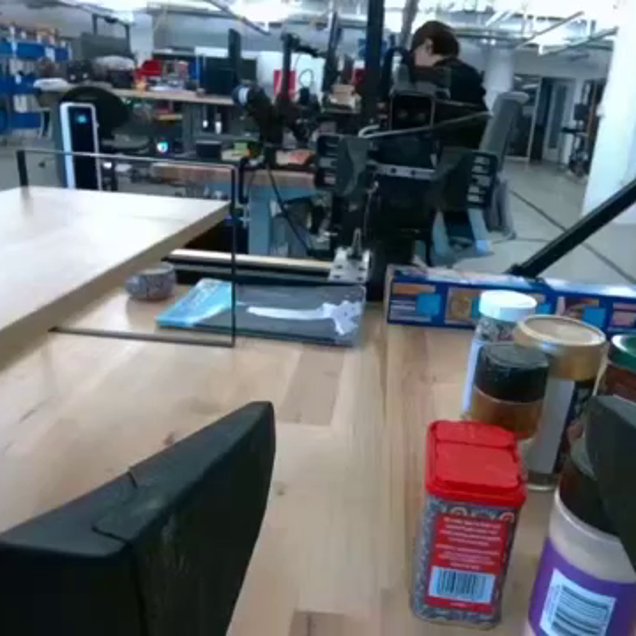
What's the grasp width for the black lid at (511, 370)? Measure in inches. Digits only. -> 1.6
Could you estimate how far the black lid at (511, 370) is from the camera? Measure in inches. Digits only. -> 13.1
